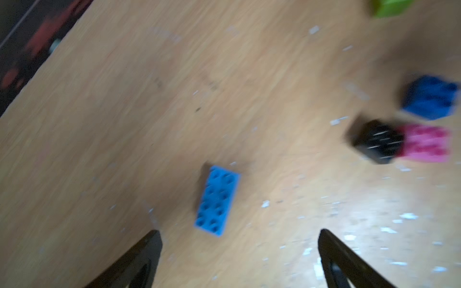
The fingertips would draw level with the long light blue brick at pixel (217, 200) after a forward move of 2.5 in.
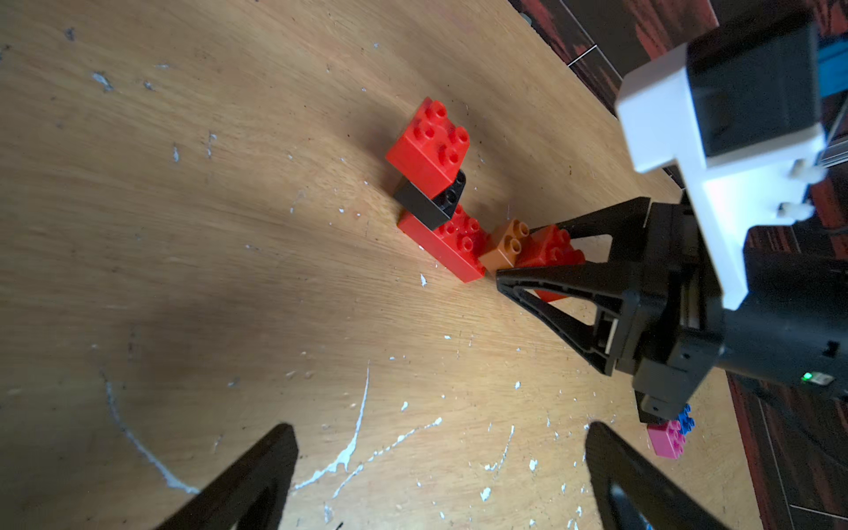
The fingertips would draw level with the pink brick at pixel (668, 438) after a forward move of 5.9 in.
